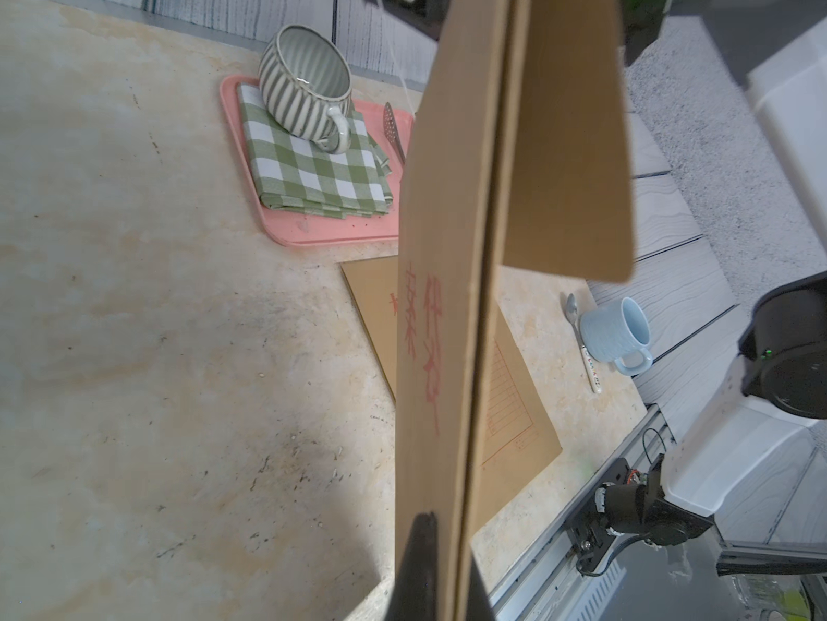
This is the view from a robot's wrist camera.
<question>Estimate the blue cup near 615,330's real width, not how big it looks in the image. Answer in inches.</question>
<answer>I'd put it at 4.7in.</answer>
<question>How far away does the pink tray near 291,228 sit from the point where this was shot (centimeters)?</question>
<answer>I'd estimate 39.9cm.</answer>
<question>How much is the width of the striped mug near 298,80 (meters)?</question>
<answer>I'd say 0.102m.</answer>
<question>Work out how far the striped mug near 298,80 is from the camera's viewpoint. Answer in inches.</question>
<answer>Somewhere near 14.8in.</answer>
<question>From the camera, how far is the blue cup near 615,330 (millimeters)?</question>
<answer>Roughly 637mm.</answer>
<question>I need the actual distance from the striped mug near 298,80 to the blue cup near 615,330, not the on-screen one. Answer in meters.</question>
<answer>Somewhere around 0.602m.</answer>
